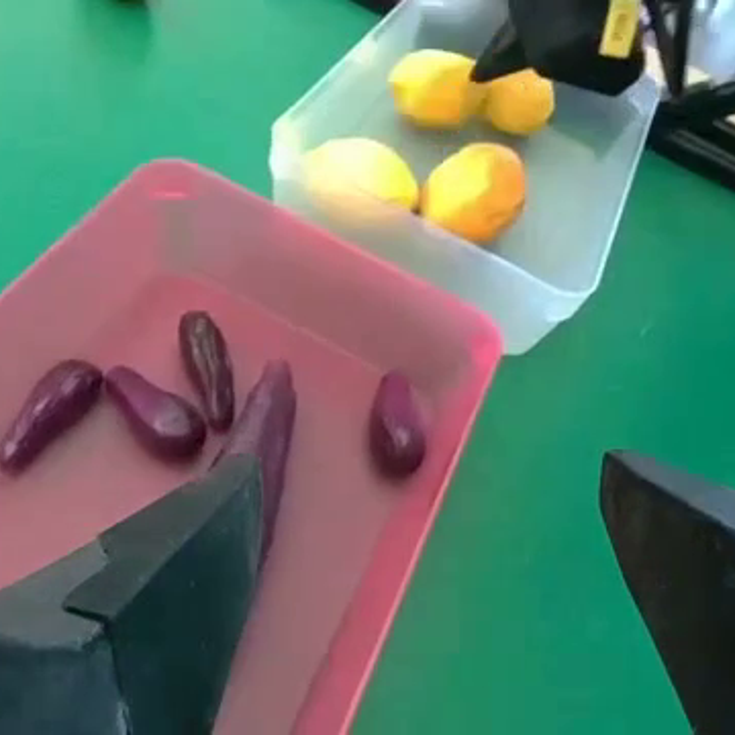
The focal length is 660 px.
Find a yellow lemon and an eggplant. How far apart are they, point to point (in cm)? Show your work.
Yellow lemon: pixel (435, 92), depth ≈ 45.6 cm
Eggplant: pixel (64, 395), depth ≈ 28.7 cm
Gap in the image plane ≈ 27.2 cm
Depth gap = 45.6 - 28.7 = 16.9 cm
Distance = √(gap in the image plane² + depth gap²) = √(27.2² + 16.9²) = 32.0 cm
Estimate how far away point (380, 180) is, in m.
0.37
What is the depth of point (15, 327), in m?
0.26
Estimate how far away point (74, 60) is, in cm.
43.3
